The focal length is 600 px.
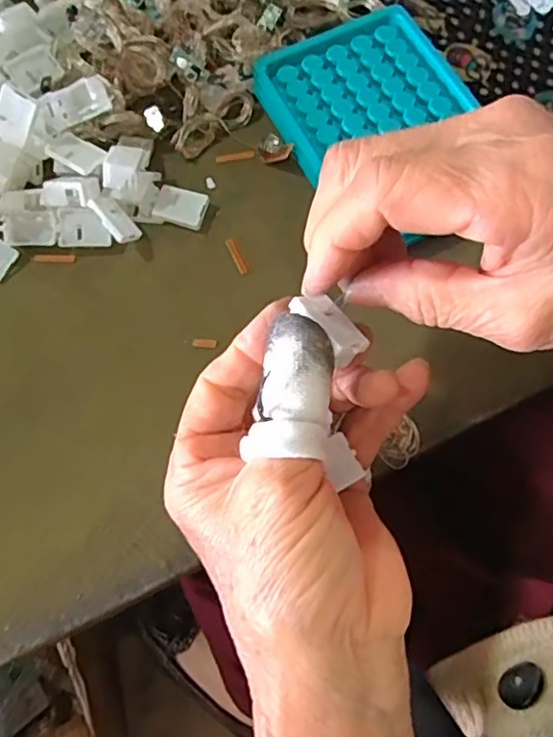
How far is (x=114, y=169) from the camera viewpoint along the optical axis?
0.30 metres

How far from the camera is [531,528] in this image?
373 mm

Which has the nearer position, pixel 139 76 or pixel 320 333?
pixel 320 333

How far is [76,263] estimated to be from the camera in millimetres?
318

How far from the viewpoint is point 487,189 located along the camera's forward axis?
0.15 metres

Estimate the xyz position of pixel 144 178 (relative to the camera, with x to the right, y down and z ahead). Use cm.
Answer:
(-7.1, -10.2, 32.1)

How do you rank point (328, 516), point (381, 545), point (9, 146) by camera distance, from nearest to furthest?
point (328, 516) < point (381, 545) < point (9, 146)

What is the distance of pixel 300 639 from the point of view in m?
0.18

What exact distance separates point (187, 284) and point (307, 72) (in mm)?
139

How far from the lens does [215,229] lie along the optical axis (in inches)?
12.80

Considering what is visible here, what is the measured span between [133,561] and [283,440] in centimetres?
12.5

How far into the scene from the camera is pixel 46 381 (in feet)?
0.99

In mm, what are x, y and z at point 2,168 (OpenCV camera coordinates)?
(-142, -103, 307)

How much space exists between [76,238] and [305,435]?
19.2 centimetres

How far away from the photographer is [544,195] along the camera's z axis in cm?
15.2

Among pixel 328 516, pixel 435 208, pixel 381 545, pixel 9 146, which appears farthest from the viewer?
pixel 9 146

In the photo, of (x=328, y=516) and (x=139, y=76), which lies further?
(x=139, y=76)

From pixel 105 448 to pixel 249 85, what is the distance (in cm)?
21.8

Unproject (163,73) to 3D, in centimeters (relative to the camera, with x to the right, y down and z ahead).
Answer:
(-6.3, -16.4, 33.1)

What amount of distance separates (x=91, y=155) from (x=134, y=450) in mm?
157

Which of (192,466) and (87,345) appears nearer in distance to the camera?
(192,466)

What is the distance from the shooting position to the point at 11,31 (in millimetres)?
329

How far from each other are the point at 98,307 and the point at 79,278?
0.02m
